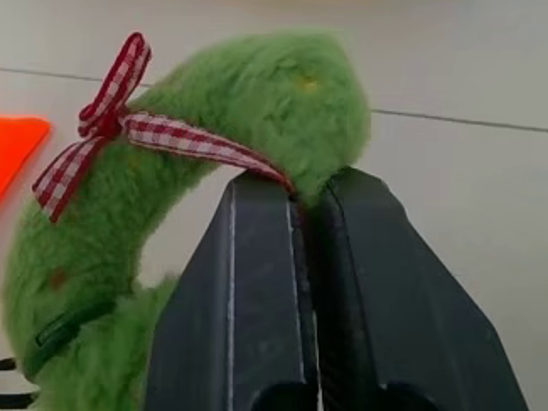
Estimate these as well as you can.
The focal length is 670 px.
The spot at pixel 297,236 vs the spot at pixel 76,369, which is nearer the lens?
the spot at pixel 297,236
Find the depth of the spot at pixel 233,224.
0.081 m
Could you work out the distance between the spot at pixel 233,56 and the spot at pixel 139,344?
0.045 m
Between the spot at pixel 295,236 and the spot at pixel 76,369, what's the distance?
0.043 m
